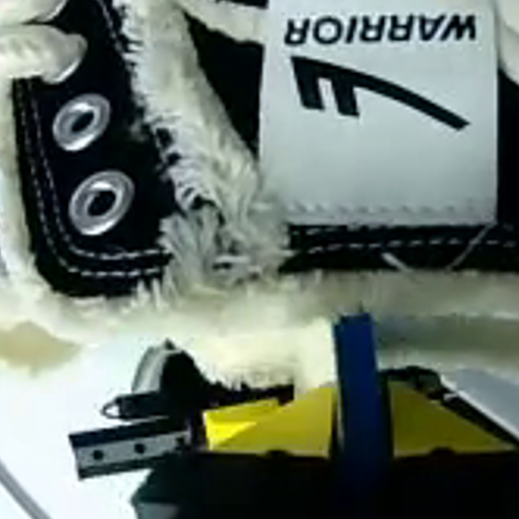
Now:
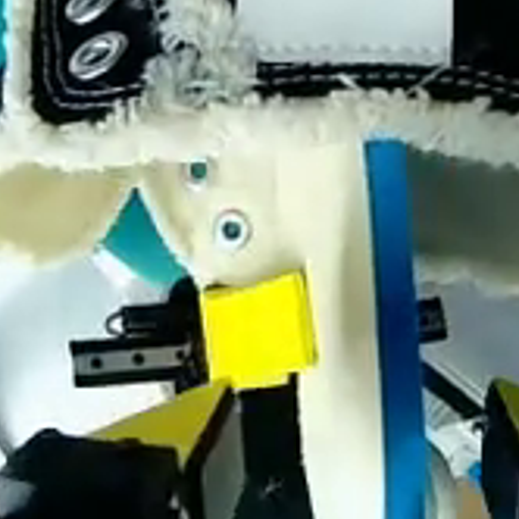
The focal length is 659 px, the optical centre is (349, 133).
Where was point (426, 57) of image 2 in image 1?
[470, 216]
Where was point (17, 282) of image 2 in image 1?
out of view
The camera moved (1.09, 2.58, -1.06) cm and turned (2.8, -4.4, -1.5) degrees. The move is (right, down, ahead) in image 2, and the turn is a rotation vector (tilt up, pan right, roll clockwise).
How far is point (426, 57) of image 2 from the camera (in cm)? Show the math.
In image 1: (470, 216)
Lens distortion: small
With the camera's turn undone = (470, 216) rotated by (-2.8, 4.4, 1.5) degrees = (522, 255)
Disparity in y = 255 − 57 = 198 px
Pixels from centre = 255 − 133 = 122 px
Depth = (focal length × move down − pixels from centre × move ahead) ÷ disparity = (659 × 2.58 − 122 × (-1.06)) ÷ 198 = (1700.22 − (-129.32)) ÷ 198 = 1829.54 ÷ 198 = 9.2 cm
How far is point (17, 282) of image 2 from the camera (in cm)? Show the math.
In image 1: out of view, so can't triangulate
Depth by eye ≈ 345.3 cm
